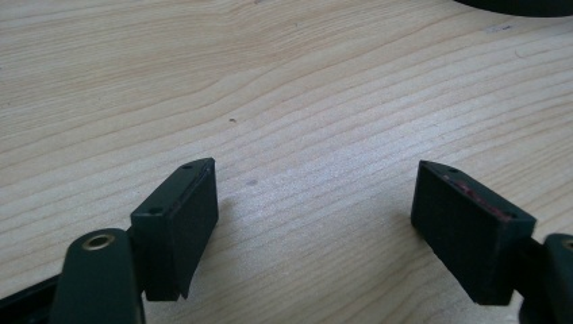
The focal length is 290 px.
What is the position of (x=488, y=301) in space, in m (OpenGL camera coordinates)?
(0.044, -0.030, -0.063)

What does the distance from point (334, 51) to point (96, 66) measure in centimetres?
12.0

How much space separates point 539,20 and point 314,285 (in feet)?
0.627

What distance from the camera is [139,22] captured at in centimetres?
16.1

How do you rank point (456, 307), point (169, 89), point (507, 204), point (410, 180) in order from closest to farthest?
point (507, 204) < point (456, 307) < point (410, 180) < point (169, 89)

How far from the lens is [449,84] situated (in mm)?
142

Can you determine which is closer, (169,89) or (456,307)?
(456,307)

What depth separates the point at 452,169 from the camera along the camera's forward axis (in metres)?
0.083

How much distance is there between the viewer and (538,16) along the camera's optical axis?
0.539 ft

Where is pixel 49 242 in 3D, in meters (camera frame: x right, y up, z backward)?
(-0.086, -0.029, -0.105)

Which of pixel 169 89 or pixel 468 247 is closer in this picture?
pixel 468 247

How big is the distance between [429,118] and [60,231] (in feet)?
0.513

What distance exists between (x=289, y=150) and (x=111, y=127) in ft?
0.259

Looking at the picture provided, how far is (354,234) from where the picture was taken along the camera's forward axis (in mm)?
107

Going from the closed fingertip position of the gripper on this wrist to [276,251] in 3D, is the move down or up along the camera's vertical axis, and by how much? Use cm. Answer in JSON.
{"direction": "down", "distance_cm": 2.4}

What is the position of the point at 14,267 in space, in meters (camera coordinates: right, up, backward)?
(-0.094, -0.036, -0.101)

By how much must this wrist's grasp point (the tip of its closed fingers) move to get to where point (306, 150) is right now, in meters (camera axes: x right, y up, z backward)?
(-0.001, 0.012, -0.010)

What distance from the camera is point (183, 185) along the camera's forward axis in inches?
3.02

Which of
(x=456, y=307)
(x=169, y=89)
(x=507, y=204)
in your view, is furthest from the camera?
(x=169, y=89)

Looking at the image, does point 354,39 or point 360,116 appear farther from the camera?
point 354,39

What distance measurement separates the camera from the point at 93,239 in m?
0.063

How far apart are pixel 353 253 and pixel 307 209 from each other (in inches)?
0.89

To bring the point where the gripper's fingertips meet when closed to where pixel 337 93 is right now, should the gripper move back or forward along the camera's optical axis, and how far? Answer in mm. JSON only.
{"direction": "forward", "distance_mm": 24}

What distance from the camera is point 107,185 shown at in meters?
0.115

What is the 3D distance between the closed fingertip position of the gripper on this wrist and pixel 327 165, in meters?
0.012

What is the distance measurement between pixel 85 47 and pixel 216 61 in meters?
0.070

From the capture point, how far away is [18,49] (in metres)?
0.150
